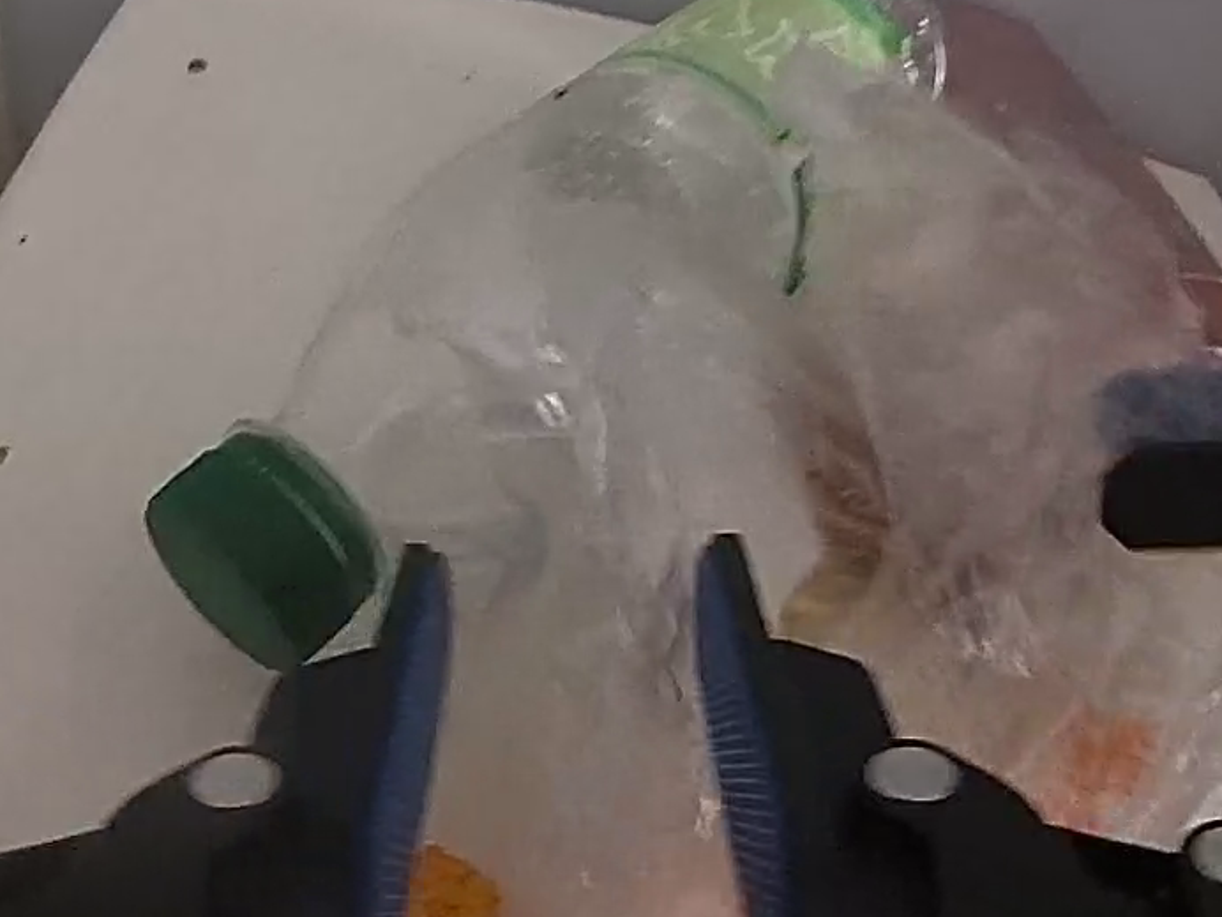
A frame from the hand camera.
how far away is the dark green cap seen at x=260, y=529 from the camera in this shot
[a] 0.127 meters
[b] 0.083 meters
[c] 0.194 meters
[a]
Confirm or deny: the dark green cap seen at x=260, y=529 is wider than 0.06 meters.
[a] No
[b] Yes
[a]
